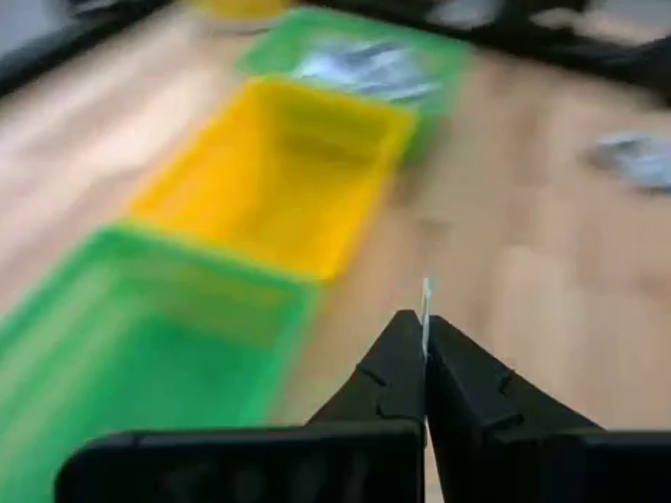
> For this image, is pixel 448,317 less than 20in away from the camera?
yes
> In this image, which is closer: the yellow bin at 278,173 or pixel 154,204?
pixel 154,204
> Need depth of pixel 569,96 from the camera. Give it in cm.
44.3cm
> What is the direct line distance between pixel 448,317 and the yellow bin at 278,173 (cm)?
16.4cm
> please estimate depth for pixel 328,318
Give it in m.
0.269m
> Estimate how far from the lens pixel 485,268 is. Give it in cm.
29.6cm
